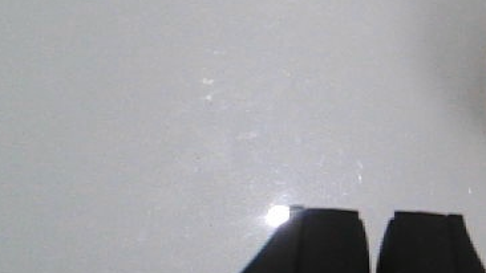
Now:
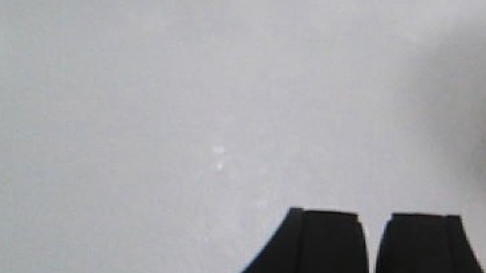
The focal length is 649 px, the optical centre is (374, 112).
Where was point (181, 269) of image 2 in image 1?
[172, 201]
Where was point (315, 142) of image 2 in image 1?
[308, 77]
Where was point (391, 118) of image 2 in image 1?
[386, 54]
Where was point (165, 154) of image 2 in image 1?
[154, 87]
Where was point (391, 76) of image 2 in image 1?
[386, 11]
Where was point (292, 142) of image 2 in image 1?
[285, 76]
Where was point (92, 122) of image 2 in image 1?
[78, 54]
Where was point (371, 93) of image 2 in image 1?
[365, 28]
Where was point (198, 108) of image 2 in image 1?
[188, 40]
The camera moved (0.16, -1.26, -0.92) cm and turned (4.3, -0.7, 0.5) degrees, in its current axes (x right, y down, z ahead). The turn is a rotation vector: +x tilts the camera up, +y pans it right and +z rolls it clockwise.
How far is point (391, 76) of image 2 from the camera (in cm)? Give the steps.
Same point in image 1: (386, 11)
Lens distortion: small
Corrected for the turn = (386, 11) rotated by (-4.3, 0.7, -0.5) degrees = (393, 60)
Parallax in y = 60 - 76 = -16 px
Pixels from centre = 60 - 112 = -52 px
Depth = (focal length · move down - pixels from centre · move ahead) / parallax = (649 · (-1.26) - (-52) · (-0.92)) / (-16) = (-817.74 - 47.84) / (-16) = -865.58 / (-16) = 54.1 cm
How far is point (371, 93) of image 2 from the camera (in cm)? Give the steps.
Same point in image 1: (365, 28)
Lens distortion: small
Corrected for the turn = (365, 28) rotated by (-4.3, 0.7, -0.5) degrees = (372, 77)
Parallax in y = 77 - 93 = -16 px
Pixels from centre = 77 - 112 = -35 px
Depth = (focal length · move down - pixels from centre · move ahead) / parallax = (649 · (-1.26) - (-35) · (-0.92)) / (-16) = (-817.74 - 32.2) / (-16) = -849.94 / (-16) = 53.1 cm
